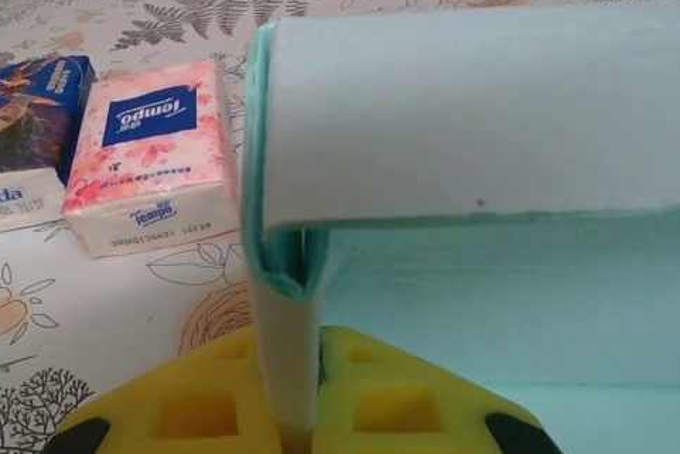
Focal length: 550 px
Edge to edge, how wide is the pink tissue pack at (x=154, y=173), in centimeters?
roughly 5 centimeters
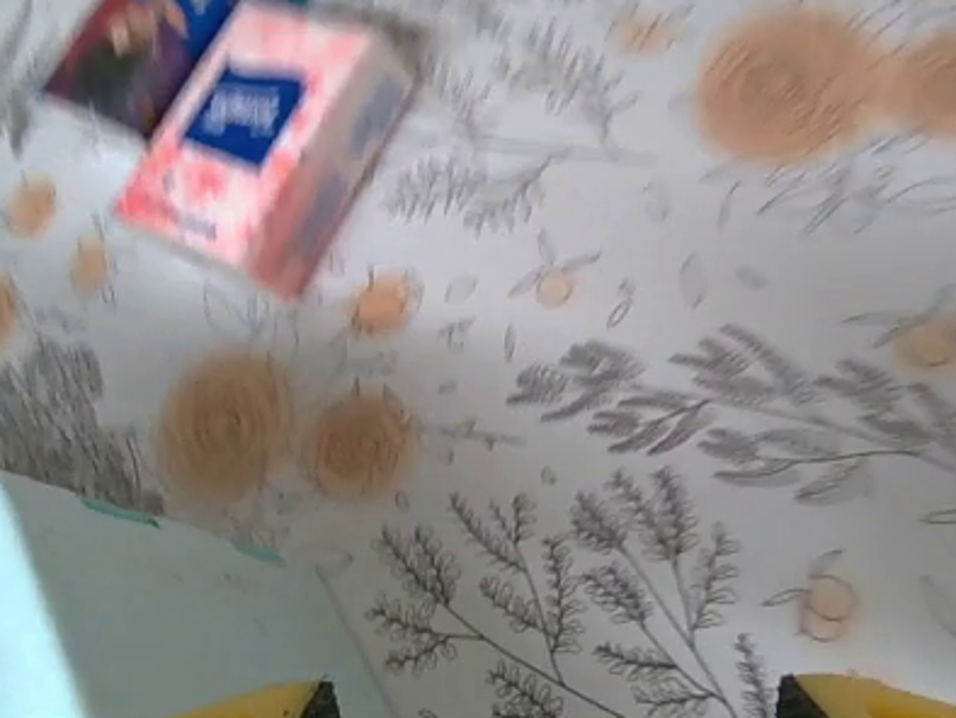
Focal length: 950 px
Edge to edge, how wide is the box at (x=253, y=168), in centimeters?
roughly 6 centimeters
